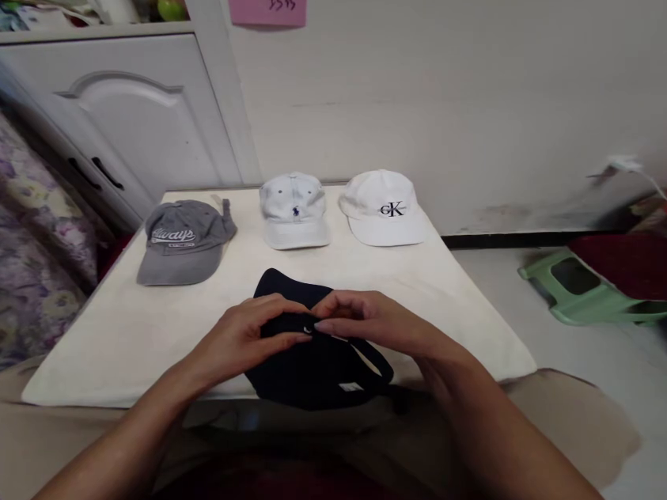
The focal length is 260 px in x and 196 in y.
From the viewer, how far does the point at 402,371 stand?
358 mm

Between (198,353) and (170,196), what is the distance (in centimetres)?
63.7

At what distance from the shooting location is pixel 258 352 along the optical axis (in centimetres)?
22.8

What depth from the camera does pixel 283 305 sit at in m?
0.254

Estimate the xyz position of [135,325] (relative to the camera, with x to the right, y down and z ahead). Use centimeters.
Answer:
(-32.2, 16.1, 38.1)

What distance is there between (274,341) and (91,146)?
2.831 ft

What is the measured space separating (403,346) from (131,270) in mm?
518

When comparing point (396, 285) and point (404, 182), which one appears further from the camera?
point (404, 182)

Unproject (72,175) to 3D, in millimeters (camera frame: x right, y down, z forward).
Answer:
(-787, -296, 687)

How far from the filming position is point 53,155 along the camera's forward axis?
0.630 metres

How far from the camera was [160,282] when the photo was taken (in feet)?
1.384

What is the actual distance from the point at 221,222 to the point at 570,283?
1.489 meters

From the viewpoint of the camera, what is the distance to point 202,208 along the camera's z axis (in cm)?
49.9

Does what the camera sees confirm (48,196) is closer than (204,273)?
No

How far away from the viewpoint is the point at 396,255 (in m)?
0.537

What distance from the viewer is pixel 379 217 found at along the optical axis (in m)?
0.569

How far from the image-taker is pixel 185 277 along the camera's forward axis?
0.448 metres

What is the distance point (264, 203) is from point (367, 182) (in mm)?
232

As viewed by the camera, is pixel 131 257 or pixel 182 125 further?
pixel 182 125

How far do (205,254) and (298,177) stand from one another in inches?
11.55

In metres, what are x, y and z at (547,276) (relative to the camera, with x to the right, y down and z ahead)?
(0.776, 0.127, 1.047)
